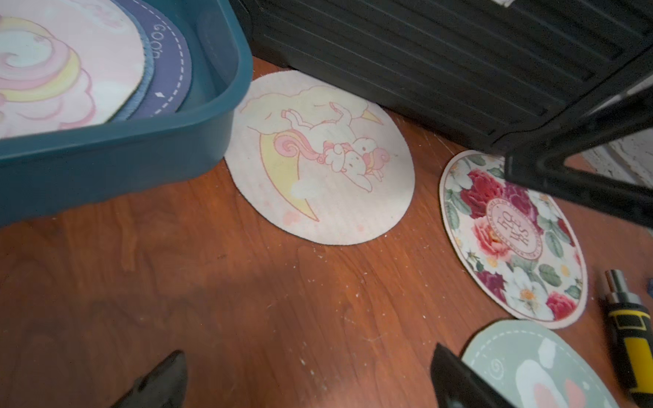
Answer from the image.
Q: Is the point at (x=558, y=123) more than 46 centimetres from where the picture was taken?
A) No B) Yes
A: A)
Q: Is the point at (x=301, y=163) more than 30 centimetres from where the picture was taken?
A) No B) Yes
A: A)
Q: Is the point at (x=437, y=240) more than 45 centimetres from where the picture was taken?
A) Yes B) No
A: B)
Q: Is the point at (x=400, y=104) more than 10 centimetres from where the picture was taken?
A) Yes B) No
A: A)
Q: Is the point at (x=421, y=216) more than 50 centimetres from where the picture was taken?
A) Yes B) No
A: B)
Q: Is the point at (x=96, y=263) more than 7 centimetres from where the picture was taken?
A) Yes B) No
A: A)
